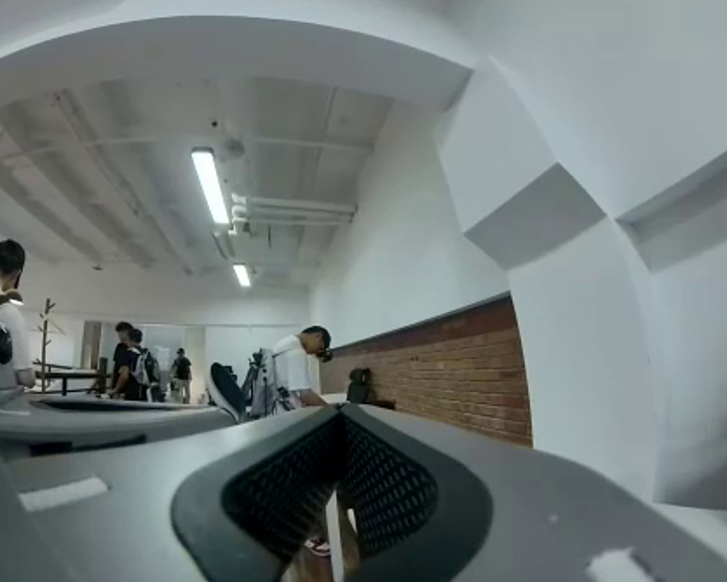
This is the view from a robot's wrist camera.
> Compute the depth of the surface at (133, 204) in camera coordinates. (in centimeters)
300cm
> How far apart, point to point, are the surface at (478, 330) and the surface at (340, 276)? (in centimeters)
245cm
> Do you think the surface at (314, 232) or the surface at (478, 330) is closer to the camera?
the surface at (478, 330)
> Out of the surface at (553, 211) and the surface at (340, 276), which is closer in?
the surface at (553, 211)
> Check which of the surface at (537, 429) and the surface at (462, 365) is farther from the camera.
the surface at (462, 365)
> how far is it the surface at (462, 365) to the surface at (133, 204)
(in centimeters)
456cm
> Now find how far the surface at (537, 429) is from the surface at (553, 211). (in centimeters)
70cm
